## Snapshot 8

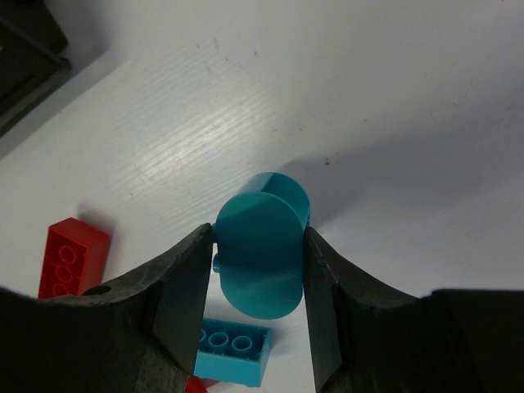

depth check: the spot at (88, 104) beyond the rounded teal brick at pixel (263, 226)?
yes
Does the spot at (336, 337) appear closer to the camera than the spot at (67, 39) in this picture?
yes
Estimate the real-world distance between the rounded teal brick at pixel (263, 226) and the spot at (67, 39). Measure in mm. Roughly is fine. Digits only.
169
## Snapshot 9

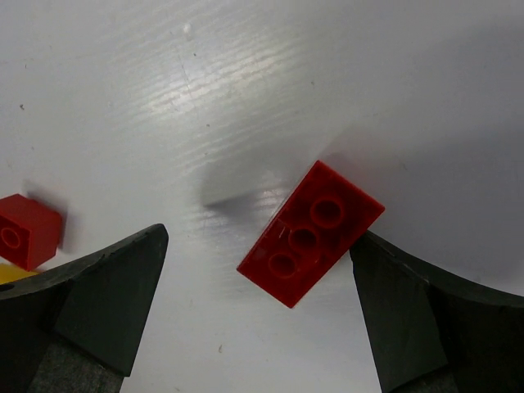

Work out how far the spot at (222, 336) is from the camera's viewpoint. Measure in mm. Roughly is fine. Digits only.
194
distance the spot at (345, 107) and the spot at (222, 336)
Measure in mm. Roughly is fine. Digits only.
149
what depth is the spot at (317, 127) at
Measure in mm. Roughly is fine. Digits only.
138
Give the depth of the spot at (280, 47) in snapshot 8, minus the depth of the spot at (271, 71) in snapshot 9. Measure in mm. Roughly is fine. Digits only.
34
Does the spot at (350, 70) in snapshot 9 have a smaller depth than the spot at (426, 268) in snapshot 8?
yes
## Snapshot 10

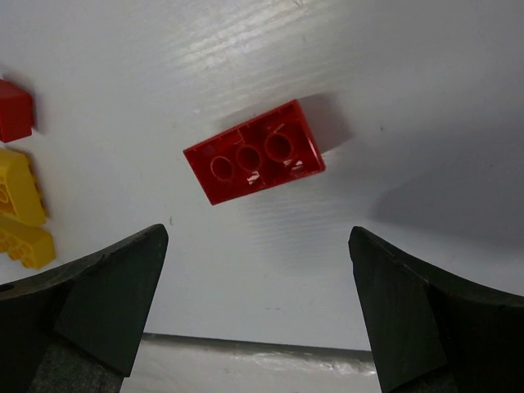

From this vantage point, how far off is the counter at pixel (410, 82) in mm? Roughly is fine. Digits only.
127
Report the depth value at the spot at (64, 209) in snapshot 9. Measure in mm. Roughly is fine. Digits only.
191
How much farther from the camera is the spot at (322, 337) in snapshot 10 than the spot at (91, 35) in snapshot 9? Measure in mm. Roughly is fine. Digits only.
62
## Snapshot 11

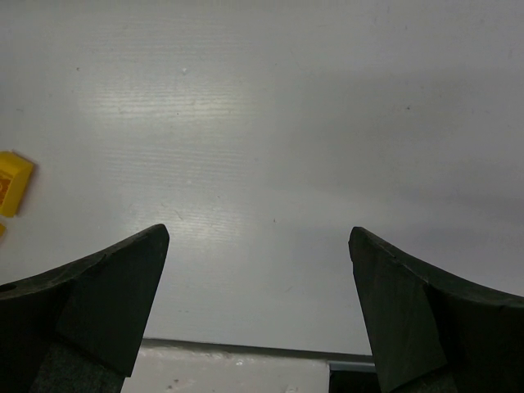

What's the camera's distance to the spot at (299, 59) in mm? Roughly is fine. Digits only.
297
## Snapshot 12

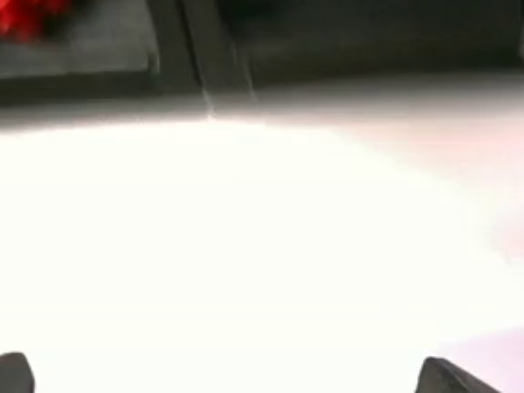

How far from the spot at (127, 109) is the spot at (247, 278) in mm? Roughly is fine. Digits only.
81
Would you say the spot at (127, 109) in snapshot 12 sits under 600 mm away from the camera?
yes
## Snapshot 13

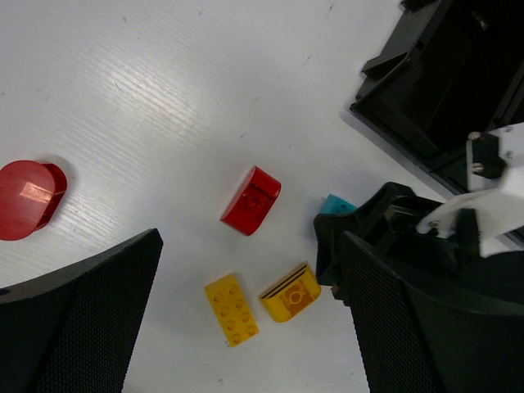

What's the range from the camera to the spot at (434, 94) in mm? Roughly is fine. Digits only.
366
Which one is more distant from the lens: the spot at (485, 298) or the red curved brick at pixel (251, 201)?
red curved brick at pixel (251, 201)
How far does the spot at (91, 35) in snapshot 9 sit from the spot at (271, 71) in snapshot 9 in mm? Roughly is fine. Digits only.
89
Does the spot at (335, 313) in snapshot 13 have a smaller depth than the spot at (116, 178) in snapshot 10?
no
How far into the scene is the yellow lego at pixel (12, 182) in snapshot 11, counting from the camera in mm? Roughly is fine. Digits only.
315
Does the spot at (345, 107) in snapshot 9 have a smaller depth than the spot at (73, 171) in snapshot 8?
yes
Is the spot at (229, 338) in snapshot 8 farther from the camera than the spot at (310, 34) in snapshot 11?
no
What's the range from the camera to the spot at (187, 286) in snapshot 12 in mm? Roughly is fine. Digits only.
284
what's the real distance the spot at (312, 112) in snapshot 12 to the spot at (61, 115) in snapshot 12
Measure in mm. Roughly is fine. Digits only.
99
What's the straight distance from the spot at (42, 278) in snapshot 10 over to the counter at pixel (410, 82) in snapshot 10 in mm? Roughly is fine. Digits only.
141
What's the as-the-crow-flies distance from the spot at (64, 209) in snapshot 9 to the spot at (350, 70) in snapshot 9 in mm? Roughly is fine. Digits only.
177
